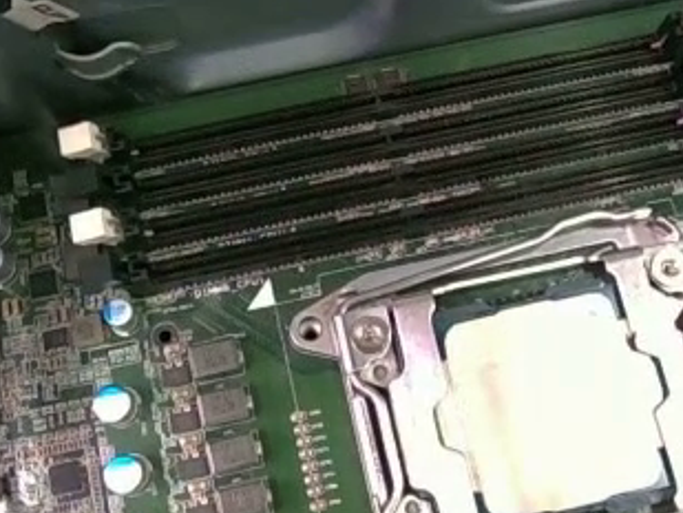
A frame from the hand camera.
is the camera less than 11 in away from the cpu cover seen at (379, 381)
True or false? true
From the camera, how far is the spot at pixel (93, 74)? about 7.7 in
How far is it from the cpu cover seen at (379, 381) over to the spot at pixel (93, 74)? about 3.6 in
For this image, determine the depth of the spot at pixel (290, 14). about 7.7 in
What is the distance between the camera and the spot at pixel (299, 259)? about 8.0 in
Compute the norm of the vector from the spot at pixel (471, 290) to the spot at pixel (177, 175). about 2.9 in
